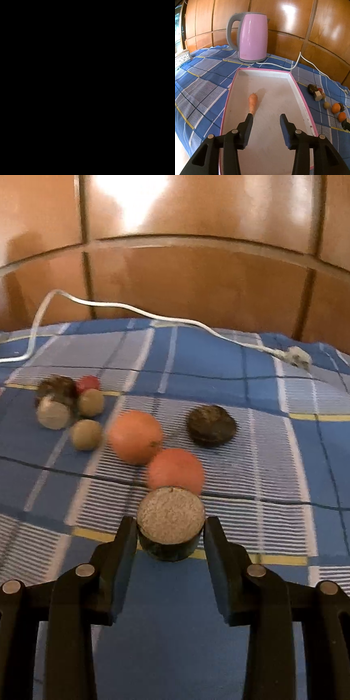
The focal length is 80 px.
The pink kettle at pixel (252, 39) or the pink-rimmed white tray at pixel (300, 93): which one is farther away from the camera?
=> The pink kettle.
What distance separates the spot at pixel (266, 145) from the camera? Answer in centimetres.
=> Around 13.0 cm.
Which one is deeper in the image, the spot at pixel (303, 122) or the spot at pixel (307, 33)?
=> The spot at pixel (307, 33).
